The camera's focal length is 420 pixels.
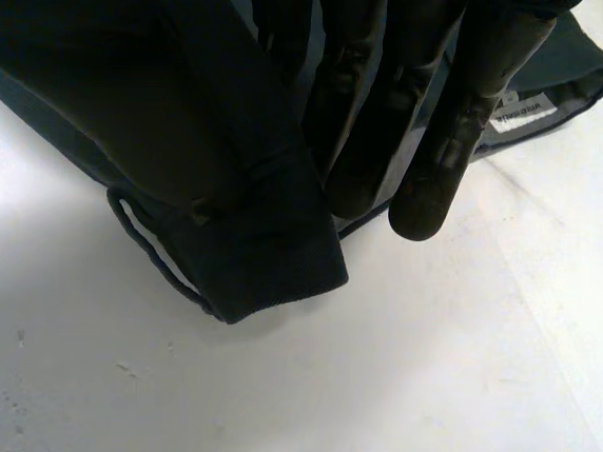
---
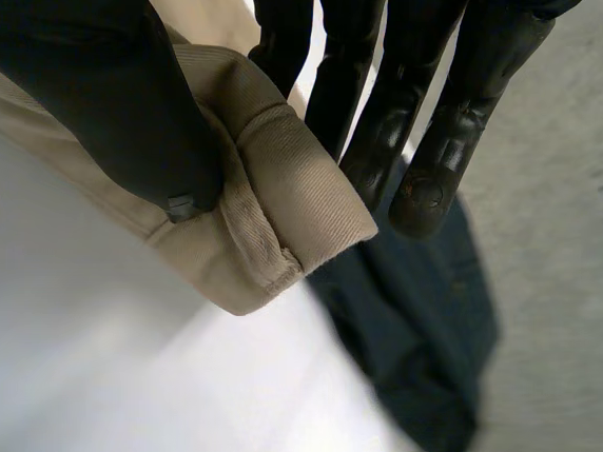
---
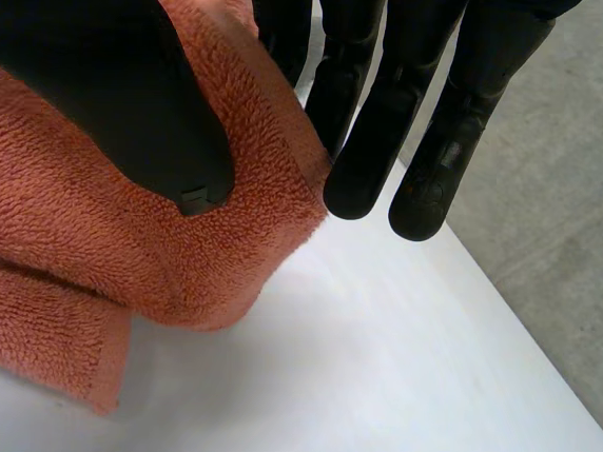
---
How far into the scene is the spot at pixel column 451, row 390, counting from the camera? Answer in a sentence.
Looking through the camera, the spot at pixel column 451, row 390 is about 32.7 centimetres away.
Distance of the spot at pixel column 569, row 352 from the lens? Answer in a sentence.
The camera depth at the spot at pixel column 569, row 352 is 54.0 centimetres.
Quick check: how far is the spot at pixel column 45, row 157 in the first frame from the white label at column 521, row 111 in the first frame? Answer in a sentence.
A string stretched from the spot at pixel column 45, row 157 in the first frame to the white label at column 521, row 111 in the first frame would measure 28.1 centimetres.
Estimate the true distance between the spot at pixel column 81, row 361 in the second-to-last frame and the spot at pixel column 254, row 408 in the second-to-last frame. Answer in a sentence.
The direct distance between the spot at pixel column 81, row 361 in the second-to-last frame and the spot at pixel column 254, row 408 in the second-to-last frame works out to 11.2 centimetres.
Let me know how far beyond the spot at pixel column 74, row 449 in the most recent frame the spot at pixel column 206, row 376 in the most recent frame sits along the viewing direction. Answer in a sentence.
Subtracting the depth of the spot at pixel column 74, row 449 in the most recent frame from that of the spot at pixel column 206, row 376 in the most recent frame gives 5.2 centimetres.
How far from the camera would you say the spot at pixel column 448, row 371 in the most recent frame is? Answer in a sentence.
The distance from the camera to the spot at pixel column 448, row 371 in the most recent frame is 34.2 centimetres.
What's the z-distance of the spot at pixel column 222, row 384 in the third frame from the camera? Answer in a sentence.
The spot at pixel column 222, row 384 in the third frame lies at roughly 19.7 centimetres from the camera.
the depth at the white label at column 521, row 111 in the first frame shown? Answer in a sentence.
The camera depth at the white label at column 521, row 111 in the first frame shown is 28.2 centimetres.
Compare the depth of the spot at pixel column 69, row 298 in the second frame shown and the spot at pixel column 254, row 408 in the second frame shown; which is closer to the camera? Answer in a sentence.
For the spot at pixel column 69, row 298 in the second frame shown versus the spot at pixel column 254, row 408 in the second frame shown, closer to the camera is the spot at pixel column 69, row 298 in the second frame shown.
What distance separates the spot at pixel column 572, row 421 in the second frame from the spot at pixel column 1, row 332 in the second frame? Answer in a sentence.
A straight line from the spot at pixel column 572, row 421 in the second frame to the spot at pixel column 1, row 332 in the second frame would be 88.8 centimetres long.
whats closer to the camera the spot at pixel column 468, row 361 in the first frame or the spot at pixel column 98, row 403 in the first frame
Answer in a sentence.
The nearer to the camera, of the spot at pixel column 468, row 361 in the first frame and the spot at pixel column 98, row 403 in the first frame, is the spot at pixel column 98, row 403 in the first frame.
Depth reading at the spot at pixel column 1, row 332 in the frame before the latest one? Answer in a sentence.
The depth of the spot at pixel column 1, row 332 in the frame before the latest one is 14.6 centimetres.
